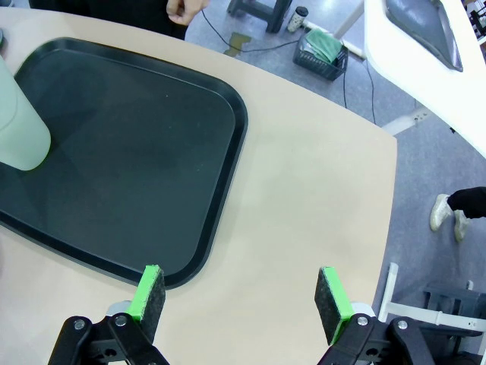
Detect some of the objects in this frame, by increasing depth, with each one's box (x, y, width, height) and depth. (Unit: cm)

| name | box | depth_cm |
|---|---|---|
| light green cup | [0, 57, 51, 113] | 21.7 |
| black tray | [0, 39, 248, 248] | 29.9 |
| white table | [0, 8, 396, 357] | 35.4 |
| white table | [334, 0, 152, 157] | 50.8 |
| green cloth | [305, 28, 37, 36] | 138.7 |
| black plastic basket | [293, 36, 56, 45] | 138.8 |
| white shoe | [430, 194, 23, 37] | 142.5 |
| white shoe | [454, 210, 16, 33] | 150.1 |

